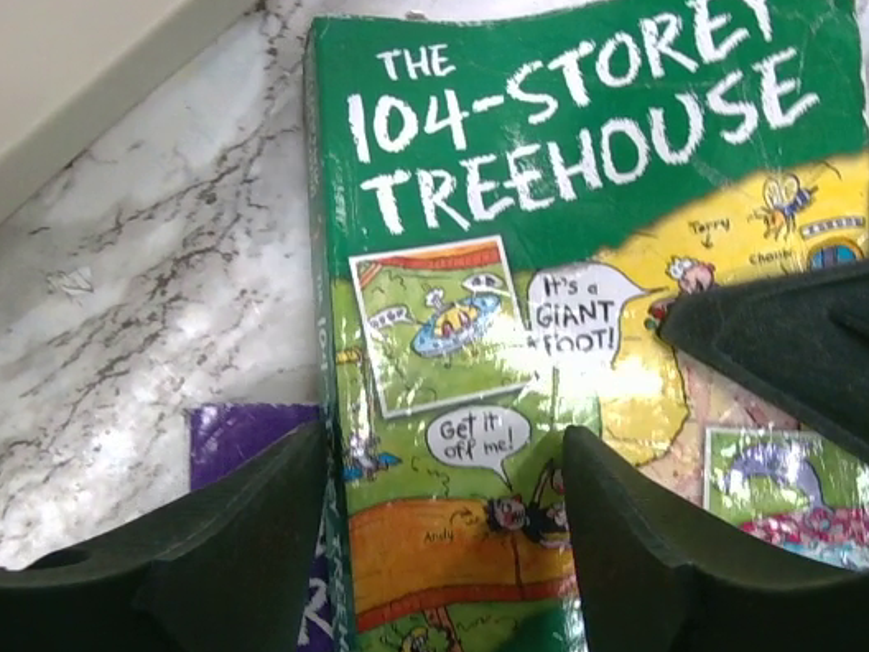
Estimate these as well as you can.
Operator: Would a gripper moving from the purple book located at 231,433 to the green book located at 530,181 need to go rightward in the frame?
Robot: yes
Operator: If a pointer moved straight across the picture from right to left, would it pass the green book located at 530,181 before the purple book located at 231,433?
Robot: yes
